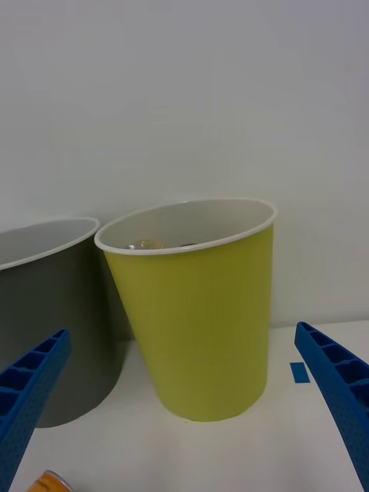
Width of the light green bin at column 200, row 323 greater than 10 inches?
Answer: No
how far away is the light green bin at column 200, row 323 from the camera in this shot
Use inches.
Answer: 12 inches
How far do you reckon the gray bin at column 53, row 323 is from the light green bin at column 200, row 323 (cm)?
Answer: 17 centimeters
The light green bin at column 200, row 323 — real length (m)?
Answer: 0.27 meters
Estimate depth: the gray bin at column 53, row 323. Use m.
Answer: 0.34 meters
